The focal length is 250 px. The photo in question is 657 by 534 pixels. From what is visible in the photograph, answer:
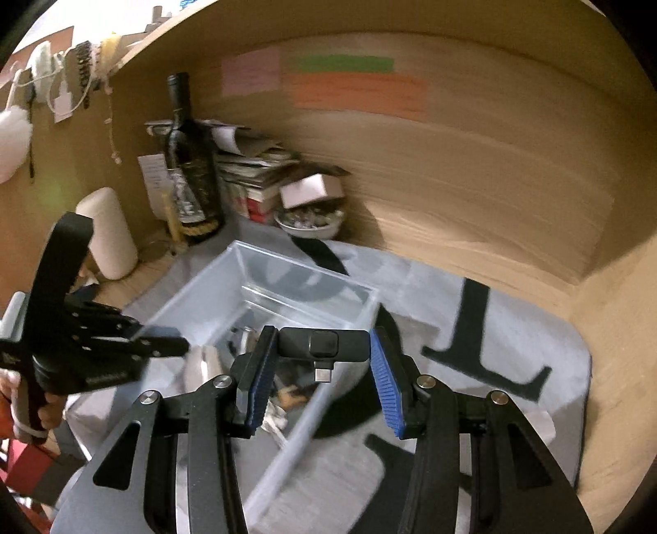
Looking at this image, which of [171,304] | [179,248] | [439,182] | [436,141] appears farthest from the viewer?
[179,248]

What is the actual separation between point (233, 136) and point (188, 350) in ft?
0.903

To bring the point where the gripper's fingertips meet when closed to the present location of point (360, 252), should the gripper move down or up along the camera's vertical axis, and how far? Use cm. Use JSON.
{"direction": "up", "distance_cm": 6.6}

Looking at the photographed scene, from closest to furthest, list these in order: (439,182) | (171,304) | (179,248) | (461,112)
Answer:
(171,304) → (461,112) → (439,182) → (179,248)

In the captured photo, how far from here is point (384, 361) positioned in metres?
0.090

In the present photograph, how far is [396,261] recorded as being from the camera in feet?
1.164

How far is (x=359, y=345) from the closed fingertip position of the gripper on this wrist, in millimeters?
22

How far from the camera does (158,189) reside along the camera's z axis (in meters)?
0.393

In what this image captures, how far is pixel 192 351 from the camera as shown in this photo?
0.648 ft

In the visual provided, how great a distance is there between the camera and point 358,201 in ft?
1.311

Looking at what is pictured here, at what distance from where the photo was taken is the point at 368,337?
117 millimetres

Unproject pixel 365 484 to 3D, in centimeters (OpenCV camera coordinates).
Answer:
(3.5, 16.8, 14.8)

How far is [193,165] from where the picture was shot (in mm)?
281

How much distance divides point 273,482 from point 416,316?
0.767ft

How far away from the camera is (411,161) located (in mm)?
320

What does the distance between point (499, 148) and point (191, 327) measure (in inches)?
16.59

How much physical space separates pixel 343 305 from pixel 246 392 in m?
0.179

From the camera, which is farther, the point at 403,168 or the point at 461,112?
the point at 403,168

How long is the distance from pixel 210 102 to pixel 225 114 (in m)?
0.060

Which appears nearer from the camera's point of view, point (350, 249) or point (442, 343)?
point (442, 343)

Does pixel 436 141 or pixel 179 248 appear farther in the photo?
pixel 179 248

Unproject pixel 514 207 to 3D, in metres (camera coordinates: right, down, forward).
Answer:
(0.270, -0.092, 0.271)

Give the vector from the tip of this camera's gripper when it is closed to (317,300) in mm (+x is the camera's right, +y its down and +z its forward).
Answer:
(-6, -9, 128)

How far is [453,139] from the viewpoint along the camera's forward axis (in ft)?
0.883

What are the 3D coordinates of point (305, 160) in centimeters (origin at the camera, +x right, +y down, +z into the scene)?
(-2.8, -19.0, 40.0)

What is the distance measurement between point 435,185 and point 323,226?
17.6 cm

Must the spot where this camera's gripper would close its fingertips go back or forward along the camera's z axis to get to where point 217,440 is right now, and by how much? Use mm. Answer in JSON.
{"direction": "back", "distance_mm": 80}
